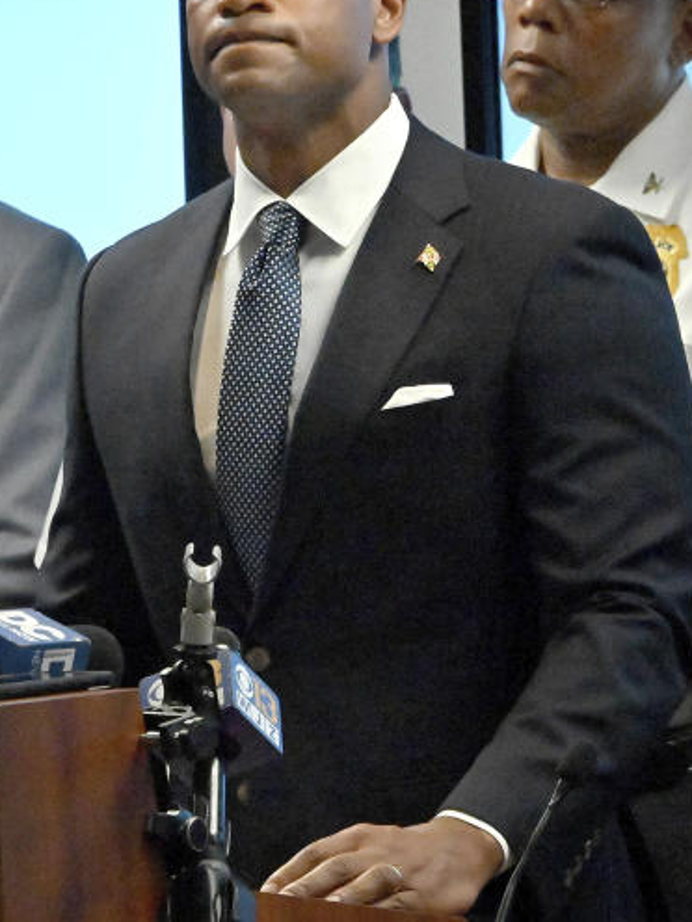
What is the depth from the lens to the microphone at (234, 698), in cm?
687.2
